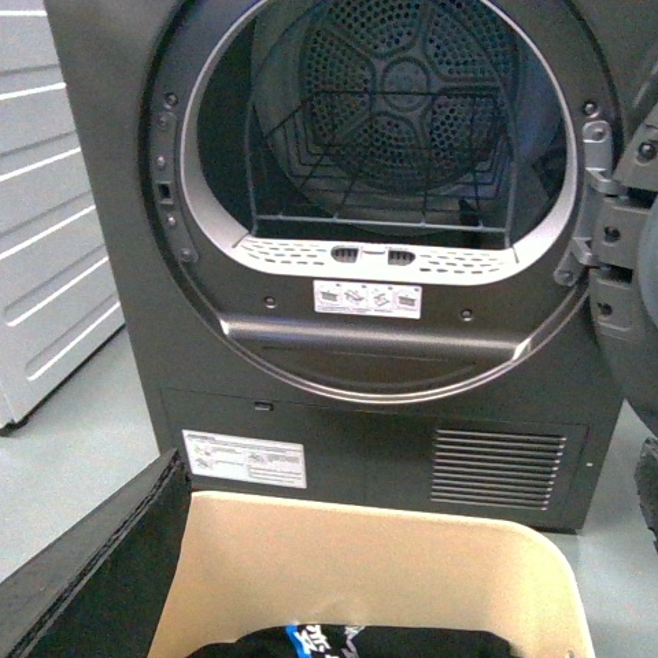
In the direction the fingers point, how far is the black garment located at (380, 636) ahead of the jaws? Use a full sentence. The forward offset of the black garment located at (380, 636) from the gripper's fingertips along the gripper's pointing direction is 7.9 inches.
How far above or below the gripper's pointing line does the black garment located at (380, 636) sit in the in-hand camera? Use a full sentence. The gripper's vertical error to the black garment located at (380, 636), expressed in its own frame, is 15.5 inches down.
